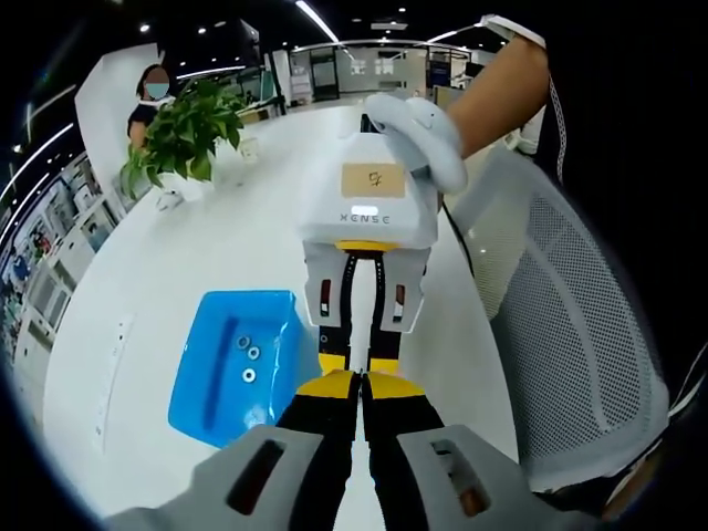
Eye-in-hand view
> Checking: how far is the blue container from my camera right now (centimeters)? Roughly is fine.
around 19 centimeters
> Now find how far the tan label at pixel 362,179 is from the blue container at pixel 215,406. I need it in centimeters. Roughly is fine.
around 27 centimeters
